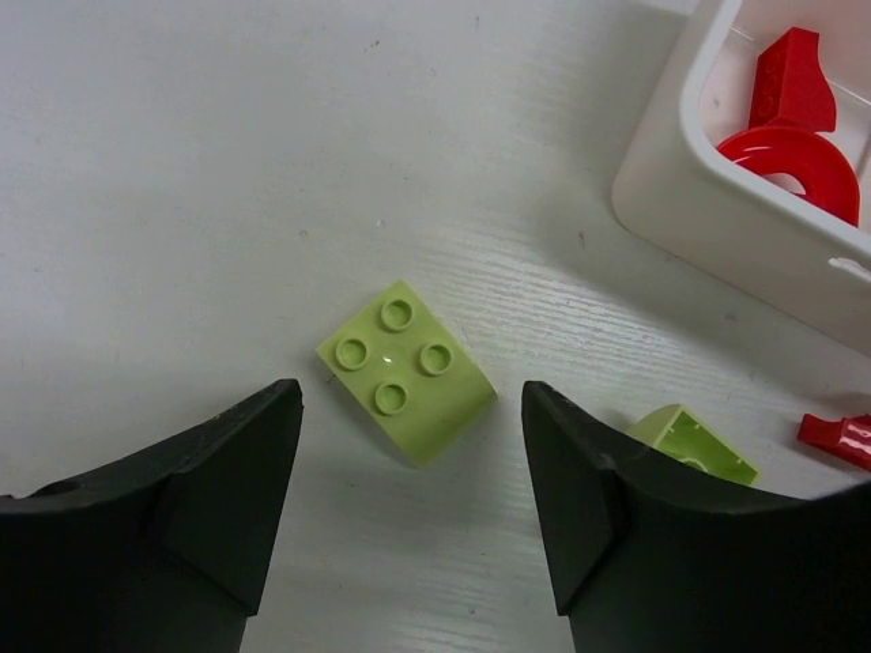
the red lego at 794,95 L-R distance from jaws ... right: 0.119 metres
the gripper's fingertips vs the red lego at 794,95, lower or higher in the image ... lower
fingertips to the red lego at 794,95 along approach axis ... 0.083 metres
